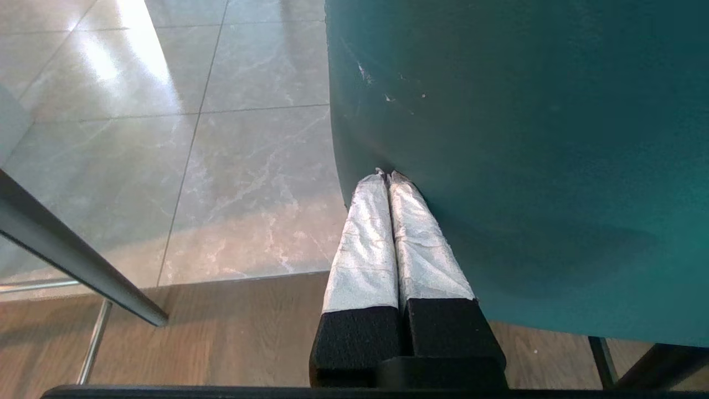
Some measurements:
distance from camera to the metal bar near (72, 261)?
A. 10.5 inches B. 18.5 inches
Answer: B.
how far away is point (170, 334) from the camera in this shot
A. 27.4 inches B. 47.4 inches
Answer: A.
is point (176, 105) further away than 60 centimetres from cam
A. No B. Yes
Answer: B.
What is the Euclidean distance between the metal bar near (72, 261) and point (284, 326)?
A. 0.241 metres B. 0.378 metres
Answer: B.
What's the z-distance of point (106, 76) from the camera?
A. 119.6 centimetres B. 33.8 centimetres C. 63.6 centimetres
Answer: A.
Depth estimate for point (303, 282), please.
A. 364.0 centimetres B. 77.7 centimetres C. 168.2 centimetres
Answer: B.
